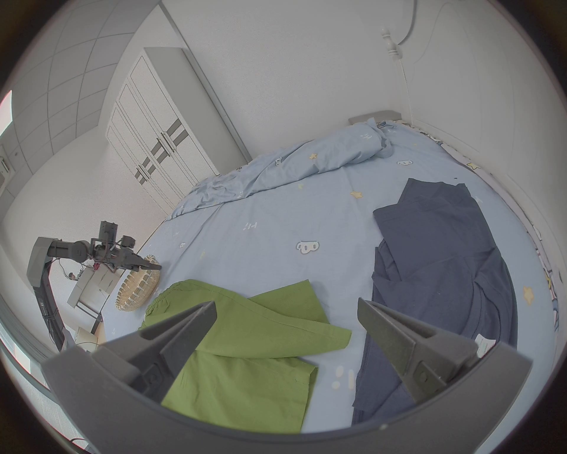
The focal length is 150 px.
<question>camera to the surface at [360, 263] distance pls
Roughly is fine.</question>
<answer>0.25 m</answer>
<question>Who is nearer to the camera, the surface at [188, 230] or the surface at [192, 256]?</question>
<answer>the surface at [192, 256]</answer>
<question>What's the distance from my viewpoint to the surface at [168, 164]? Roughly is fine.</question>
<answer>1.38 m</answer>
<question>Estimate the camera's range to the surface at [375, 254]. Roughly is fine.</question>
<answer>0.25 m</answer>
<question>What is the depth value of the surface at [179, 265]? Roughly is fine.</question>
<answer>0.51 m</answer>
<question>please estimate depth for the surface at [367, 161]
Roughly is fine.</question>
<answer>0.49 m</answer>
